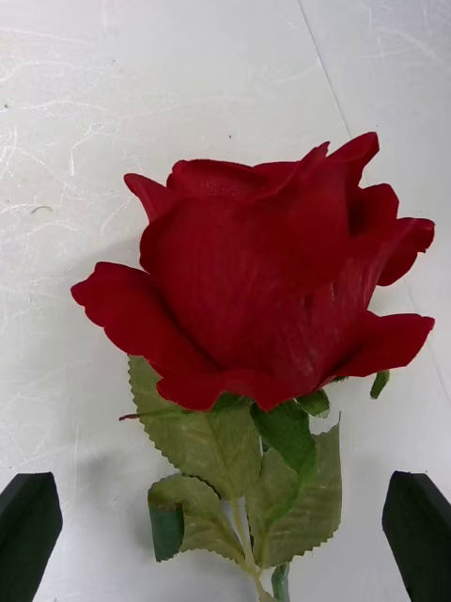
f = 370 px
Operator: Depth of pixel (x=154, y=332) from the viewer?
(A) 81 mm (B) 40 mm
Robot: A
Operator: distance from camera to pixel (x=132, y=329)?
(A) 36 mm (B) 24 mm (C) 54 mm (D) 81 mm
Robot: D
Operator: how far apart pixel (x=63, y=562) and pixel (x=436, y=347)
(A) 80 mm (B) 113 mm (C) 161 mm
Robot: C
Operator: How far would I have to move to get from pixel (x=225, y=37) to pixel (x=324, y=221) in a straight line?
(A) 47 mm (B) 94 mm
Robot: B
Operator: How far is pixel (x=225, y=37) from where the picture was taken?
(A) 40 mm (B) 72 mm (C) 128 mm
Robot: C
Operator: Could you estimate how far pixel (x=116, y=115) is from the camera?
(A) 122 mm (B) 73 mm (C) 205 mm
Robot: A
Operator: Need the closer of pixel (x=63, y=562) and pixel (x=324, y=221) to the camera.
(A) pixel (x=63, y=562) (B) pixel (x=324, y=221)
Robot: B
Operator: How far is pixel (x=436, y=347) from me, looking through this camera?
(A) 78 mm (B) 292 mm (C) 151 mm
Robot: C
